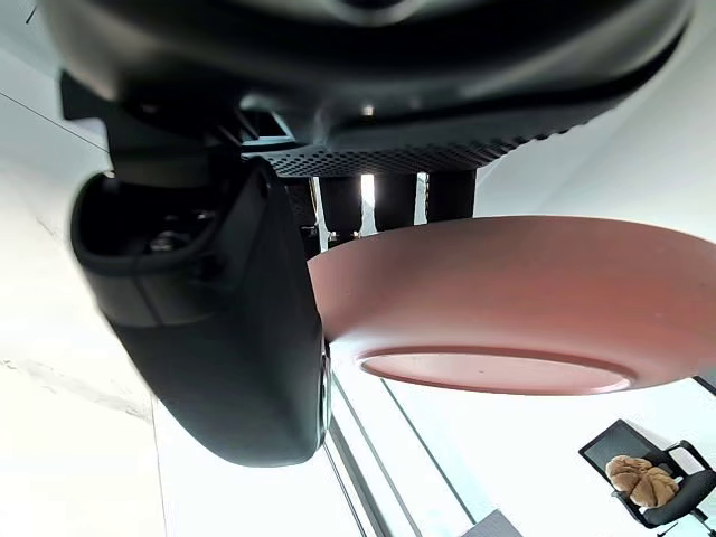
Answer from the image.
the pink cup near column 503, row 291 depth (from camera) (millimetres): 80
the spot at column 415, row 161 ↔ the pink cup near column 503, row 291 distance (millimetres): 41
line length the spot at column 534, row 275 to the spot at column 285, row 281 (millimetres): 57
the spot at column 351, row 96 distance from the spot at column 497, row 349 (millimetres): 70
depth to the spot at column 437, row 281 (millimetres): 83
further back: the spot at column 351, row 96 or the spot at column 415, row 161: spot at column 415, row 161
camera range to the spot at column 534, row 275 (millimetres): 78
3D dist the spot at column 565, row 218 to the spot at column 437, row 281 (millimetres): 32
